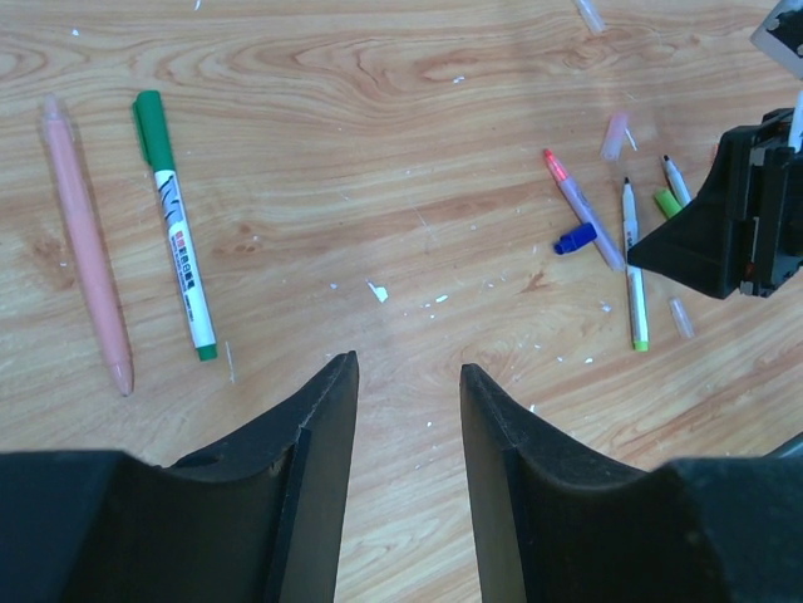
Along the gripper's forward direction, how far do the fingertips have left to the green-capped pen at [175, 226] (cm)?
10.6 cm

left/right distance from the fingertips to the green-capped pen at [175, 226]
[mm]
left: 121 mm

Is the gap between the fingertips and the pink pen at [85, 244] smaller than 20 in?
yes

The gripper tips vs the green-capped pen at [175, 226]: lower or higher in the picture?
lower

